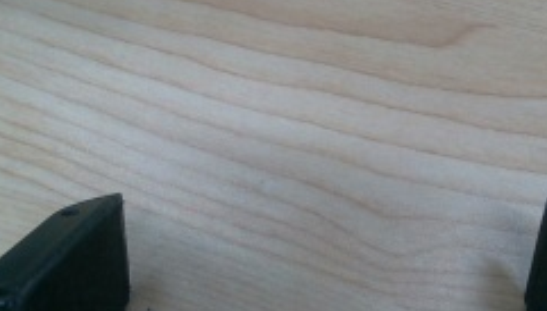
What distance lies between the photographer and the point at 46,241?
0.070 metres

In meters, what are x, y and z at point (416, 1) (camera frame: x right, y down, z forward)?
(0.041, -0.044, 0.145)

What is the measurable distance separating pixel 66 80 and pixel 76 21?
21 millimetres

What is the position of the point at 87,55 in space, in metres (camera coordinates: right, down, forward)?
(-0.050, -0.027, 0.136)

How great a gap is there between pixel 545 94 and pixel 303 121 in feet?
0.205

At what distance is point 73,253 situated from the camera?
70 mm

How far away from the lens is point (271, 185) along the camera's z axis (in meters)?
0.113

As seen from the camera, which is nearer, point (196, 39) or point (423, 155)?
point (423, 155)

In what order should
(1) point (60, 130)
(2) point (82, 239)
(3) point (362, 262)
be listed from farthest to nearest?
1. (1) point (60, 130)
2. (3) point (362, 262)
3. (2) point (82, 239)

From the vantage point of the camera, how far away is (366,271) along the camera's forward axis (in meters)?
0.102

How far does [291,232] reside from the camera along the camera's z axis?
0.351ft

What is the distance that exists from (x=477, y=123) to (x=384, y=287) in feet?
0.162

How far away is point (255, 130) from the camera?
12.2 cm

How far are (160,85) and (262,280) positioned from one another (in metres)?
0.059

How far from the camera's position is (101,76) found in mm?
132

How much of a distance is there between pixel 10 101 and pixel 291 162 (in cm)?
7.4

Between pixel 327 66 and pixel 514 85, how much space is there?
48 mm

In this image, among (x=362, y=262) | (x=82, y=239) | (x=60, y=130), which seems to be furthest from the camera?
(x=60, y=130)

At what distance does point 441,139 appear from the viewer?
0.119 meters

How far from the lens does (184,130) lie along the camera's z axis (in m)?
0.122

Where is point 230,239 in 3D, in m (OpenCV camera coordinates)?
(-0.009, 0.018, 0.106)

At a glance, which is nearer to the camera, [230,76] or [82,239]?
[82,239]
